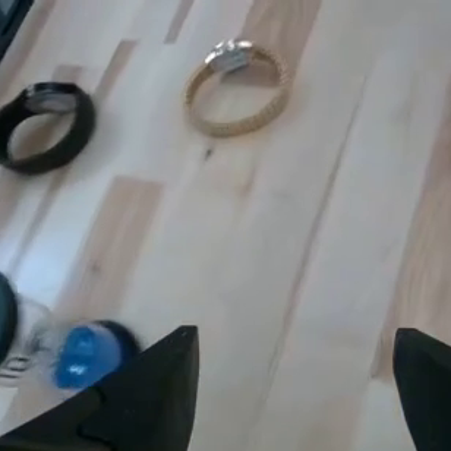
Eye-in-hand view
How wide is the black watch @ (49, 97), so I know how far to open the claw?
0.072 meters

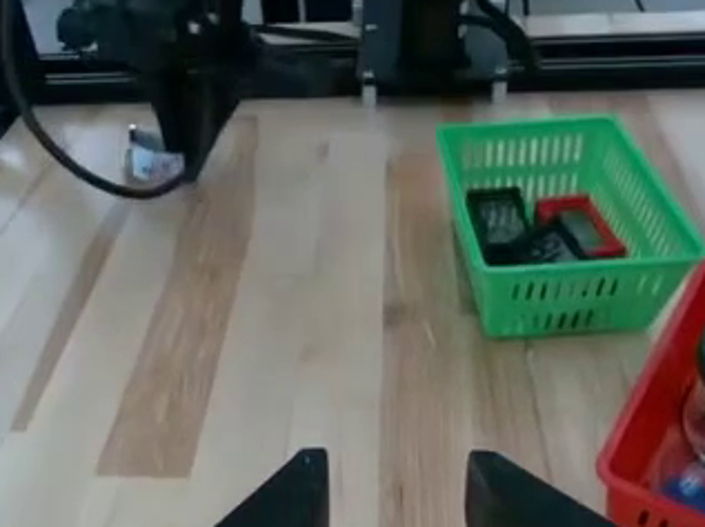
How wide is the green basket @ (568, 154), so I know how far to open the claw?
0.116 meters

